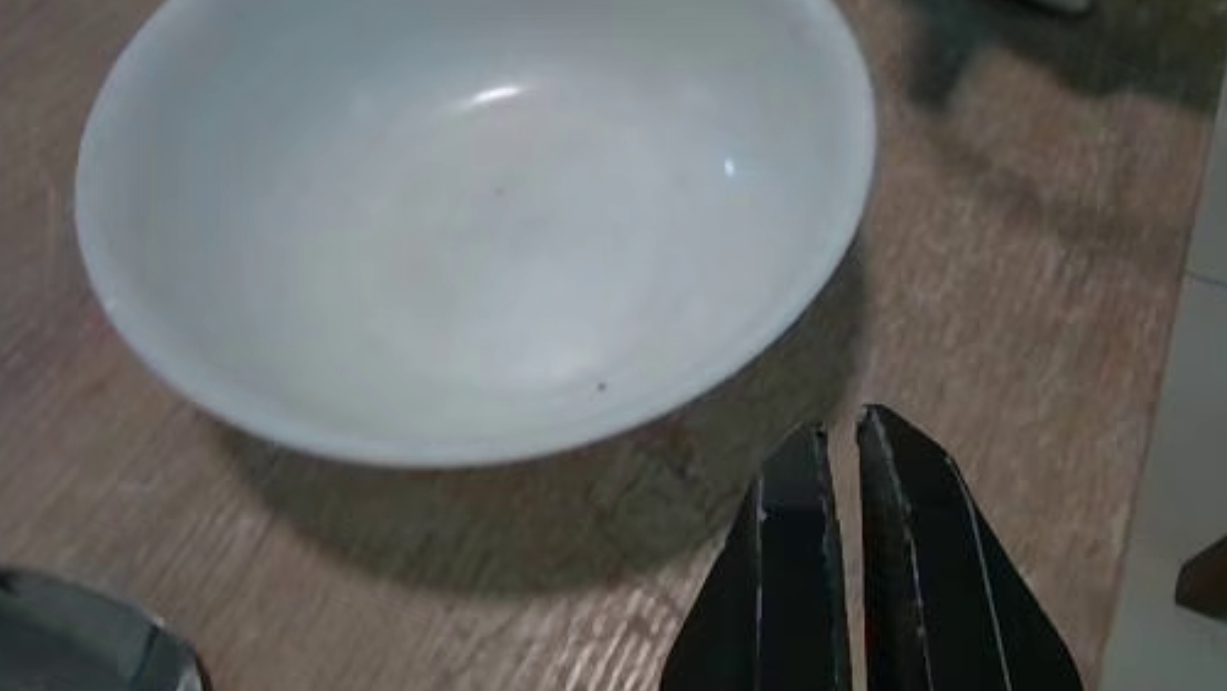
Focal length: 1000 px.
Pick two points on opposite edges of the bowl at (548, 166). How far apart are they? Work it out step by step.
Real size ≈ 15.2 cm
Endpoints: (79, 166), (870, 166)
Size in pixels = 870 - 79 = 791 px
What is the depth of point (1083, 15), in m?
0.289
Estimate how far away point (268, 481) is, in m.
0.198
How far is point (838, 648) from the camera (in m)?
0.075
